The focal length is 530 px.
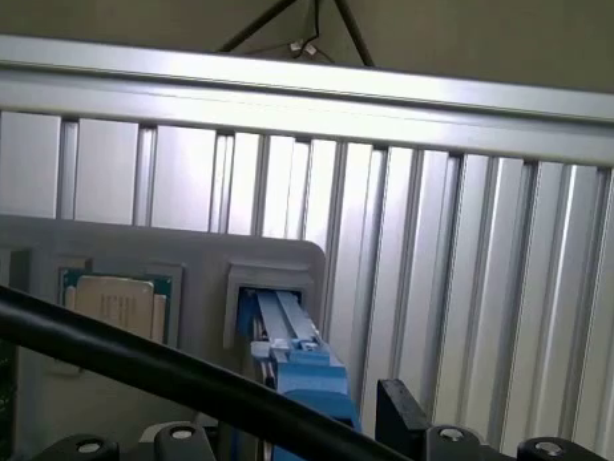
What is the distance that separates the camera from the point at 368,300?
28.0 cm

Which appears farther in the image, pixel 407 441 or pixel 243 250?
pixel 243 250

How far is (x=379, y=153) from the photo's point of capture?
11.00 inches

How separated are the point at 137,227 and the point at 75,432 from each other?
4.35 inches

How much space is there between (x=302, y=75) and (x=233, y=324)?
131mm

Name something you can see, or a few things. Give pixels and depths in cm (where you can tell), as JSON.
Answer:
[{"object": "square processor chip", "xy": [117, 306], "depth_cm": 24.1}, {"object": "black cable", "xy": [108, 348]}]

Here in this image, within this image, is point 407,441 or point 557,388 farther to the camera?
point 557,388

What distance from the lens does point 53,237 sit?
9.89 inches

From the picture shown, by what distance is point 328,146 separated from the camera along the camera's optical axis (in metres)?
0.275

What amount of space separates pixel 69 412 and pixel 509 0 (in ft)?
4.061

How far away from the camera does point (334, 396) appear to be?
109mm

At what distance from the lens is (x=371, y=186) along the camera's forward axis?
0.914 ft

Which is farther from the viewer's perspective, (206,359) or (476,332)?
(476,332)

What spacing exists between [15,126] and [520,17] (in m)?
1.188

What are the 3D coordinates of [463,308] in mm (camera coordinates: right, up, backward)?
(83, -42, -286)

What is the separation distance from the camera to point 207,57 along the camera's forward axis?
264 mm

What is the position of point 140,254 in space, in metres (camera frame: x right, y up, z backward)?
(-0.083, -0.012, -0.255)

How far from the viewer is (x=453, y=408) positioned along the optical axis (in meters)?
0.287
